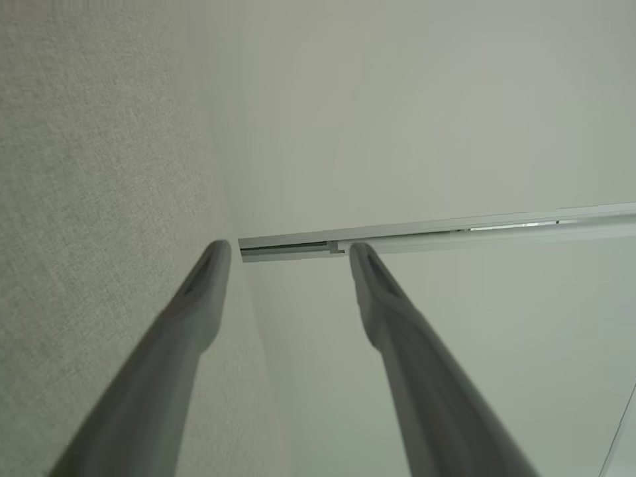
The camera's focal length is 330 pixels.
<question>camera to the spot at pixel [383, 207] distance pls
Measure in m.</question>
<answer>0.718 m</answer>
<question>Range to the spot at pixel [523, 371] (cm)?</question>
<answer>77.5 cm</answer>
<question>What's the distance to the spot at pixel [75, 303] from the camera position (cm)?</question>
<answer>15.6 cm</answer>
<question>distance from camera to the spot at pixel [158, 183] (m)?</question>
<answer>0.237 m</answer>
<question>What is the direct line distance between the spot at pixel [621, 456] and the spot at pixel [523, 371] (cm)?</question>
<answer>39.8 cm</answer>
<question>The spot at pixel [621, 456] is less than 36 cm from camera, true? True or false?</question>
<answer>false</answer>
